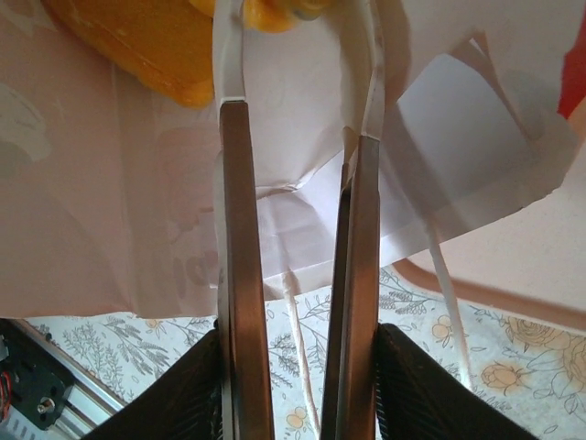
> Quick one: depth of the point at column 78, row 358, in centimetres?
Close to 32 cm.
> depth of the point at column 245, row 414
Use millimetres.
That's 76 mm.
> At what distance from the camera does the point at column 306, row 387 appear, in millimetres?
About 258 mm from the camera.
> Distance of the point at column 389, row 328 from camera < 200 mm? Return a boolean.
true
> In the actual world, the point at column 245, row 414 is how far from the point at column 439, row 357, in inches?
roughly 7 in
